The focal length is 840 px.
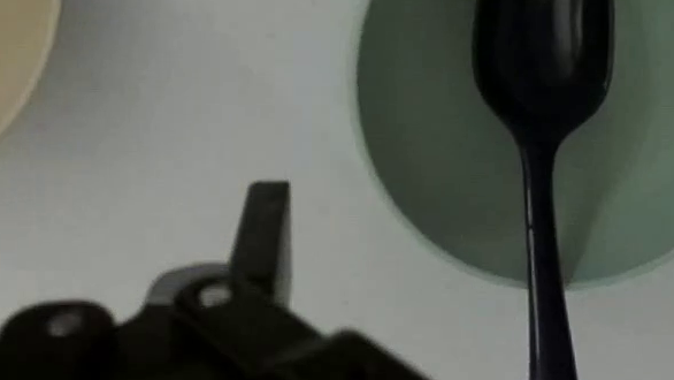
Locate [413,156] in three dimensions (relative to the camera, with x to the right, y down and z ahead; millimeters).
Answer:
(27, -12, 300)

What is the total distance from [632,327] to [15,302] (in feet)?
0.859

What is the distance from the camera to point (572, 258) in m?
0.297

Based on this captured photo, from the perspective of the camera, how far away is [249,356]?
10.3 centimetres

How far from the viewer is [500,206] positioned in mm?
311

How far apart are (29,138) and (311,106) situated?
4.20 inches

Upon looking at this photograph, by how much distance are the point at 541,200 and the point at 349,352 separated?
0.667 feet

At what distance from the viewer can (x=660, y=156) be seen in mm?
312

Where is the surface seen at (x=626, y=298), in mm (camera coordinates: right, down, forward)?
(128, 48, 375)

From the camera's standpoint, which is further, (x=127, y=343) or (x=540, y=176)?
(x=540, y=176)

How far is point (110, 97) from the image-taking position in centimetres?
32.1

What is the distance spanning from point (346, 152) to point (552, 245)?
9.4 cm

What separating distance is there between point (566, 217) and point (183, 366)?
9.02 inches

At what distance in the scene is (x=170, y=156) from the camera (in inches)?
13.02

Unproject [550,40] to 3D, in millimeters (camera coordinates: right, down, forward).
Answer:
(75, -52, 289)

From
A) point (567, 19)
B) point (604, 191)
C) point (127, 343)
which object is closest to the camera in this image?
point (127, 343)

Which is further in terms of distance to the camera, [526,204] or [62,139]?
[62,139]

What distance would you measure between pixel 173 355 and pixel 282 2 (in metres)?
0.222

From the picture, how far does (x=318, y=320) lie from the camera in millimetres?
361

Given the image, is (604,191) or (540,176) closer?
(540,176)

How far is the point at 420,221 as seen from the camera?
0.911 feet

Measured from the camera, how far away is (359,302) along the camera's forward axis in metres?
0.360

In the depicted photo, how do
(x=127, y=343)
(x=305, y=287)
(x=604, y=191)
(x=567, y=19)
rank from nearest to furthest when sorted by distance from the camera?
(x=127, y=343)
(x=567, y=19)
(x=604, y=191)
(x=305, y=287)
